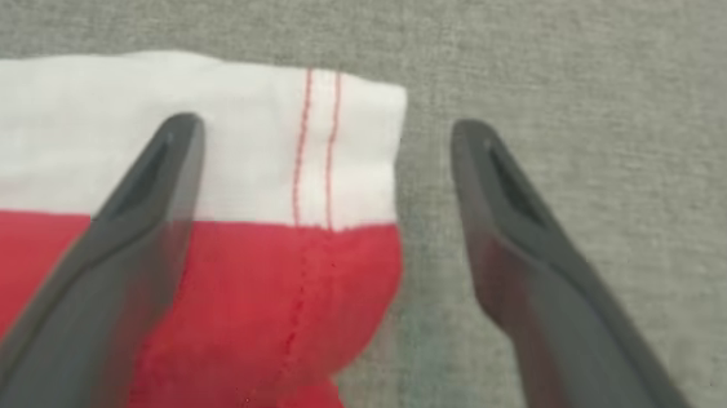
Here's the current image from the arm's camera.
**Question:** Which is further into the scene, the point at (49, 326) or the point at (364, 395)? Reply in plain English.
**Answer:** It would be the point at (364, 395).

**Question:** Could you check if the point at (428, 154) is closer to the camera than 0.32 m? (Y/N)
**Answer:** Y

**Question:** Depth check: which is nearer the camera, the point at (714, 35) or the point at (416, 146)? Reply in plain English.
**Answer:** Pretty sure it's the point at (416, 146).

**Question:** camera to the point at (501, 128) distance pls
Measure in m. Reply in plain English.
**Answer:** Looks like 0.140 m.

